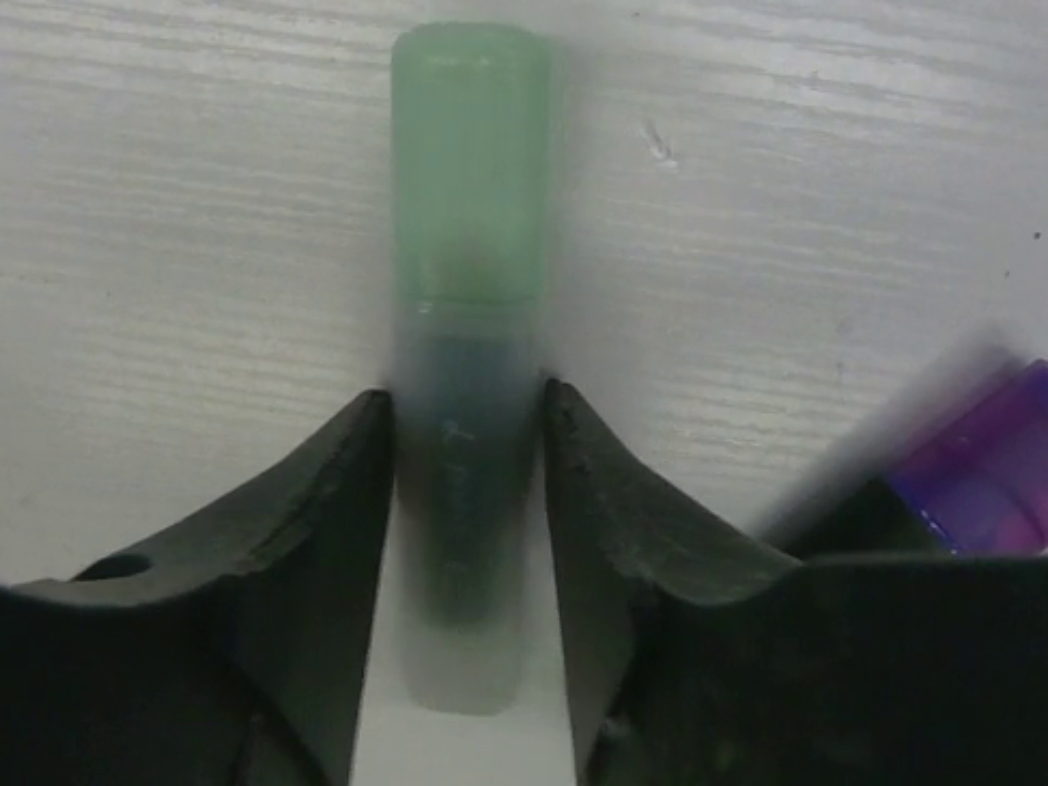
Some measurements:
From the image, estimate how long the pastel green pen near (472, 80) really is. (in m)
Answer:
0.099 metres, roughly.
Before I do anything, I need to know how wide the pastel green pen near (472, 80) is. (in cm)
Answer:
Maybe 2.2 centimetres.
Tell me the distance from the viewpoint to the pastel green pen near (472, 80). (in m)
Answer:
That's 0.121 metres.
